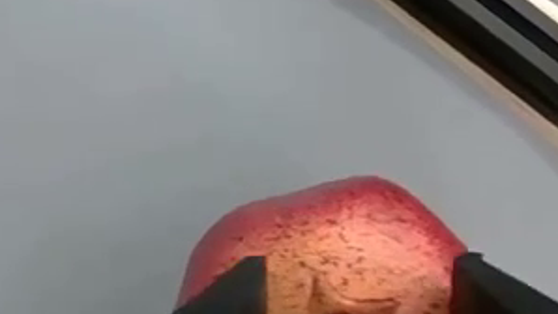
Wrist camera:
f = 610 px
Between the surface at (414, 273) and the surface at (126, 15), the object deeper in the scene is the surface at (126, 15).
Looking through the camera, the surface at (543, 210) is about 0.20 metres away.
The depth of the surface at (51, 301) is 0.18 metres.
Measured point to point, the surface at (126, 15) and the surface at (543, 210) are 0.15 metres apart.
